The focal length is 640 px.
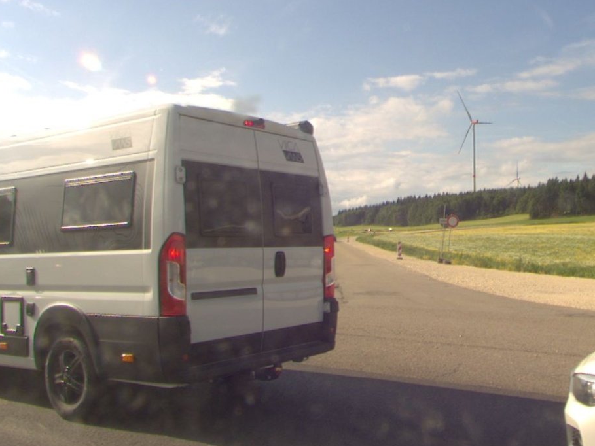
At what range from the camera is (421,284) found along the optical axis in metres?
21.7

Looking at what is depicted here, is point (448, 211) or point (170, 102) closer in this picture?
point (170, 102)

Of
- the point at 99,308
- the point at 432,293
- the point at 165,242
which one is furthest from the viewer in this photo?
the point at 432,293

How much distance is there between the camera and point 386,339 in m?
9.72

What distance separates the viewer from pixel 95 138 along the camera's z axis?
5.70 metres

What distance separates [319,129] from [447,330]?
215 inches

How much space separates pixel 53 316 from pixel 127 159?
147 centimetres

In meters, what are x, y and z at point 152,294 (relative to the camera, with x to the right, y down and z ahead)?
(-1.06, 0.51, 5.03)

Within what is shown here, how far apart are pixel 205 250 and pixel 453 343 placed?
527cm

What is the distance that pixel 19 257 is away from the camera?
6.24 meters

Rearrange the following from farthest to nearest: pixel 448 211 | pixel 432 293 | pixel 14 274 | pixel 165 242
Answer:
pixel 448 211
pixel 432 293
pixel 14 274
pixel 165 242

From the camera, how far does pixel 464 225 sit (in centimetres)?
3848

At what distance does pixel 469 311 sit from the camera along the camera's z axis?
13497 mm

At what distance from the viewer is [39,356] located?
603 cm

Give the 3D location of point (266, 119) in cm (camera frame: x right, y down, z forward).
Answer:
(-25, -87, 574)

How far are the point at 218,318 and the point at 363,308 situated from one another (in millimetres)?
9417

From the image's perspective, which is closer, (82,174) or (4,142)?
(82,174)

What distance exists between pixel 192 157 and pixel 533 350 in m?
5.68

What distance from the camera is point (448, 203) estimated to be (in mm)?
39650

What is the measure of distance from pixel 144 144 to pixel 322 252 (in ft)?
6.15

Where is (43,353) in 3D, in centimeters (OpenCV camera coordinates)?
(-214, 108, 593)

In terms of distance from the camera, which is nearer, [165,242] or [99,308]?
[165,242]

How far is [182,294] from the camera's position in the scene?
492 centimetres
